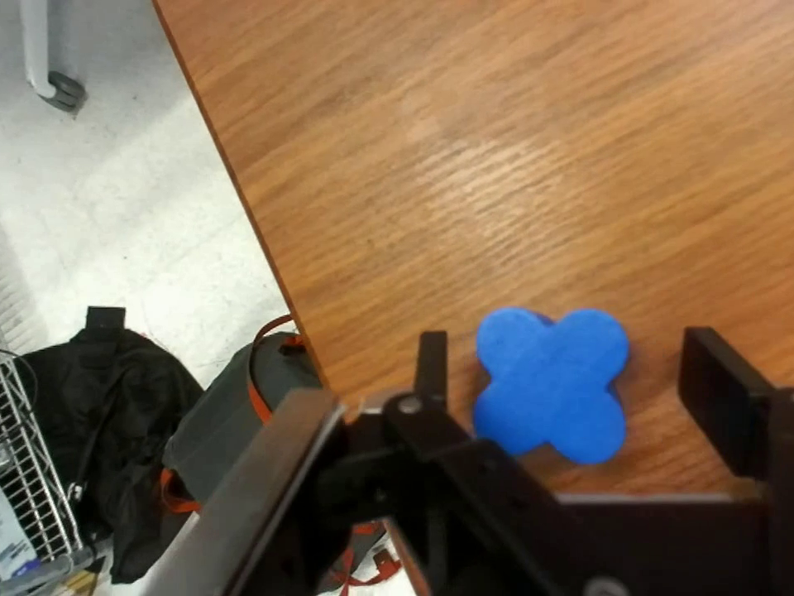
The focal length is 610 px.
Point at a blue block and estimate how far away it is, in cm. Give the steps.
Position in the image: (553, 362)
Edge pixels: (491, 382), (612, 387)
Size in pixels = sqrt((612 - 491)**2 + (387 - 382)**2) = 121 px
True size ~ 3.4 cm
Distance from the camera = focal length * true size / size in pixels = 610 * 3.4 / 121 = 17.1 cm
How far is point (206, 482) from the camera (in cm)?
92.9
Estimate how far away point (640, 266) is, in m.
0.180
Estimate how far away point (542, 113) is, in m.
0.189
